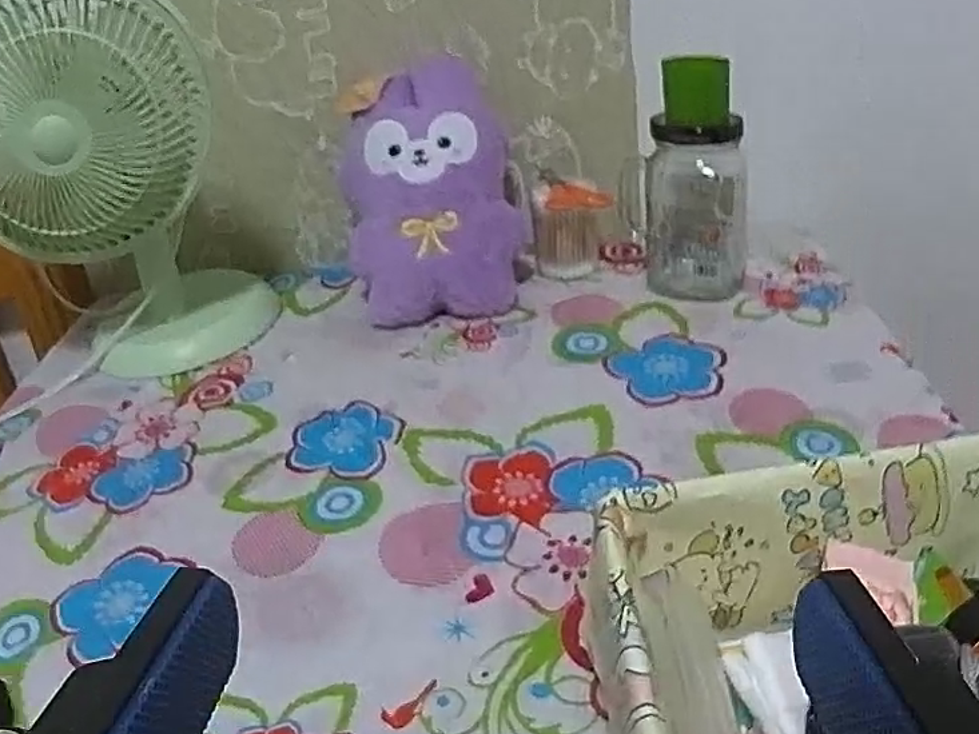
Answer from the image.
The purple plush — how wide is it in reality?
4.9 inches

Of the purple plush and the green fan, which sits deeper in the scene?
the purple plush

